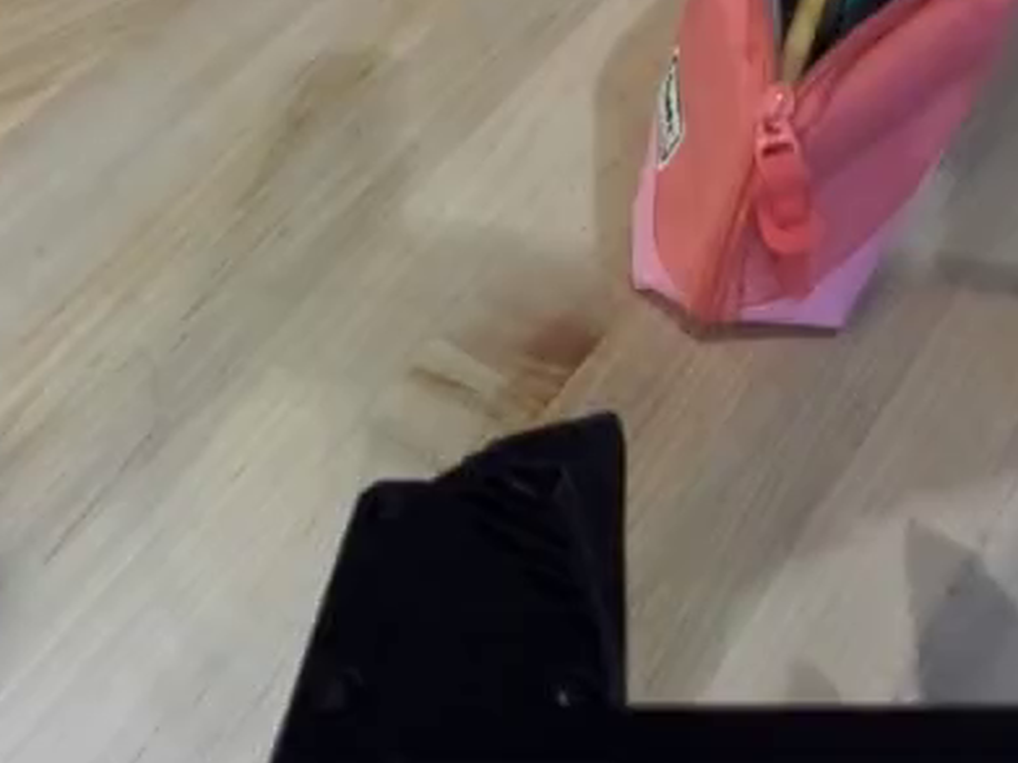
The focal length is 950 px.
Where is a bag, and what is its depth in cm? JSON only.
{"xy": [787, 165], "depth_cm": 25.9}
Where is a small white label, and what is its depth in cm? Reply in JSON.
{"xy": [670, 115], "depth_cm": 31.9}
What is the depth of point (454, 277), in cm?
33.4
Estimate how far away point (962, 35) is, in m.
0.292
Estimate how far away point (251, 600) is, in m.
0.284
